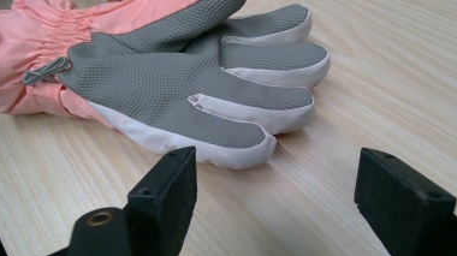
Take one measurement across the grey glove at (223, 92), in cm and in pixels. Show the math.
Real span ≈ 12.9 cm
Edge pixels: (96, 112), (321, 78)
Apparent span = √((321 - 96)² + (112 - 78)²) = 228 px
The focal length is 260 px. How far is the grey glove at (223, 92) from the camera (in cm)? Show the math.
Depth = focal length · real span / apparent span = 260 · 12.9 / 228 = 14.7 cm
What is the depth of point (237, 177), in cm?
15.0
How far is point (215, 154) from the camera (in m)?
0.129
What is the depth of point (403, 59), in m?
0.181
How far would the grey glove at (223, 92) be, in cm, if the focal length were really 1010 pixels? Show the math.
Depth = focal length · real span / apparent span = 1010 · 12.9 / 228 = 57.1 cm
